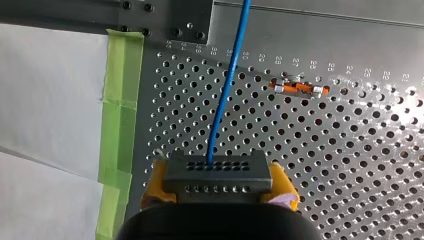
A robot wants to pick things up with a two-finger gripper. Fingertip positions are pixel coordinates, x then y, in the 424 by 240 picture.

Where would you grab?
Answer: [[291, 107], [298, 68]]

